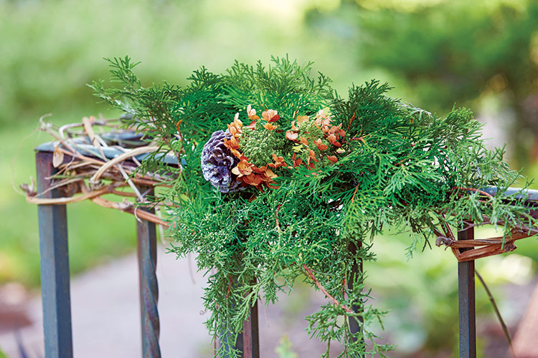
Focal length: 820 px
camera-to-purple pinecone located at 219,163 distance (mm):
951
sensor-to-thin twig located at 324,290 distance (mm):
890
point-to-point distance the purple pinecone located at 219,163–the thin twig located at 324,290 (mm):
192
